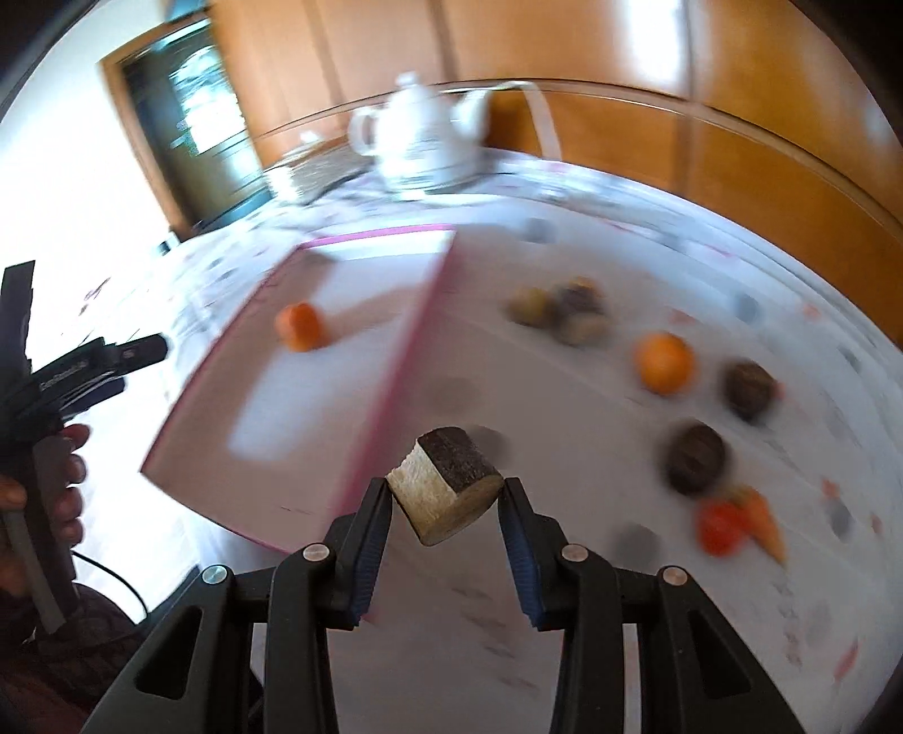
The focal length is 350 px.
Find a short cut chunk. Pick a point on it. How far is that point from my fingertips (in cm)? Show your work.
Where the fingertips would meet: pixel (446, 489), depth: about 12.9 cm
Short cut chunk: pixel (452, 468), depth: about 9.9 cm
Ahead = object depth - fingertip depth = 9.9 - 12.9 = -3.0 cm
Right of the fingertips: about 0.1 cm
Down from the fingertips: about -1.5 cm
Total distance = sqrt(ahead^2 + right^2 + down^2) = sqrt((-3.0)^2 + 0.1^2 + (-1.5)^2) = 3.4 cm
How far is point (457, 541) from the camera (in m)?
0.160
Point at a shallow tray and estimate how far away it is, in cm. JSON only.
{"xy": [395, 384], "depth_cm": 20.1}
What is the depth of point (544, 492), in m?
0.168
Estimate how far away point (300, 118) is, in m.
0.733
